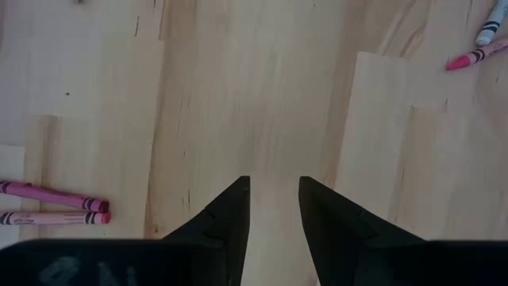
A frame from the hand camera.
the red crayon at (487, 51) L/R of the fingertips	right
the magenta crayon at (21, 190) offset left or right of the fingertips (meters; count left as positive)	0.182
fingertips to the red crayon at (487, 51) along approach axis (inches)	3.9
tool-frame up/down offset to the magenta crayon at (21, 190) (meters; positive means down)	0.039
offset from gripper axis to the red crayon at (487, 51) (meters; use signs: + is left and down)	[-0.156, -0.056]
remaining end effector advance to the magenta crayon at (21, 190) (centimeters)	6.7
